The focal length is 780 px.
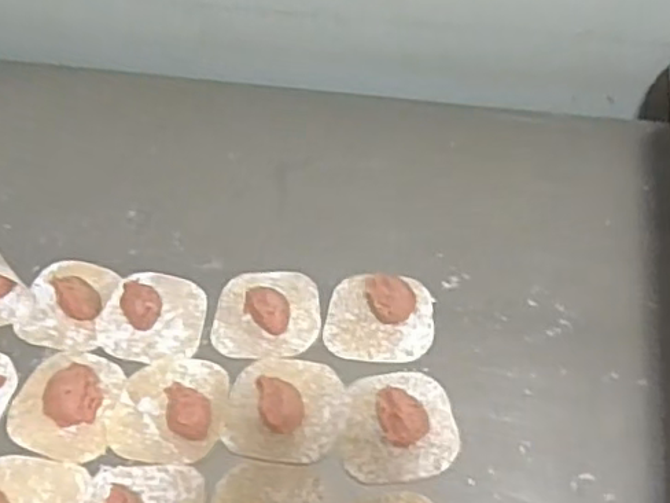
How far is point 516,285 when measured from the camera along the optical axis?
60.3 cm

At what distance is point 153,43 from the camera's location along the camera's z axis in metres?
0.855

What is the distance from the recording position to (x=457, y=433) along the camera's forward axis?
0.522 m

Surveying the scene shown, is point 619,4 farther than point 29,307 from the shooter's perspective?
Yes

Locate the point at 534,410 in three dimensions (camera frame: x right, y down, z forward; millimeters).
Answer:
(137, 108, 535)

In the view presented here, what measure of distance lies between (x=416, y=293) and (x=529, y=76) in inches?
12.50

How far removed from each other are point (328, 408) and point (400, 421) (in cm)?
5.5

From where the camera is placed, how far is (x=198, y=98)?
0.755 m

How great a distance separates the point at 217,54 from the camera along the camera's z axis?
2.676ft

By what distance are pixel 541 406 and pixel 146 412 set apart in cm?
27.2

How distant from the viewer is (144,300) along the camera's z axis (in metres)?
0.570

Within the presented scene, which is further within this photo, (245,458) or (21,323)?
(21,323)

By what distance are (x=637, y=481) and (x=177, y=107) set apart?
20.05 inches

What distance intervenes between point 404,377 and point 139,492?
0.194 m

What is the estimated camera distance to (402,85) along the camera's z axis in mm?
814

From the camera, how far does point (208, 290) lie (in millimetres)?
602

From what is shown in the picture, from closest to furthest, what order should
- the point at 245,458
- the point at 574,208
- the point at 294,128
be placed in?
the point at 245,458 < the point at 574,208 < the point at 294,128

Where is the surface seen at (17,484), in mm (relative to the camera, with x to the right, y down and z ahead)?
(-206, 151, 502)

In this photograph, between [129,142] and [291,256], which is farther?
[129,142]

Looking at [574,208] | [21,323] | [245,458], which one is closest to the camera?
[245,458]

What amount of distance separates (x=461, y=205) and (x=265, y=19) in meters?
0.294

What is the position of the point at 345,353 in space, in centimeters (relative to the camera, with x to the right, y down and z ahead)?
(0.7, 7.4, 56.4)

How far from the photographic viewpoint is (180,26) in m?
0.832
